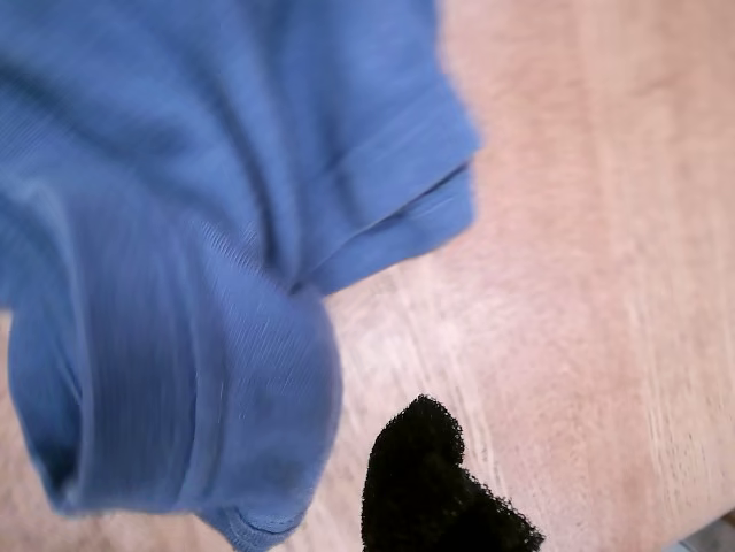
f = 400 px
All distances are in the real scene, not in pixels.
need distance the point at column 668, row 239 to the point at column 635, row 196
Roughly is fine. 25 millimeters
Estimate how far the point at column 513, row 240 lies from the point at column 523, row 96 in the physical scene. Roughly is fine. 50 millimeters
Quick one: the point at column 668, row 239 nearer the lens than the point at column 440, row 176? no
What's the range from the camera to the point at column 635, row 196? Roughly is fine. 154 millimeters
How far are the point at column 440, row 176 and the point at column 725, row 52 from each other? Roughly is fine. 130 millimeters
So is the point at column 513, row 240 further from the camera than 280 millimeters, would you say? no
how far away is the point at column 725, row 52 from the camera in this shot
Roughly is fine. 150 millimeters
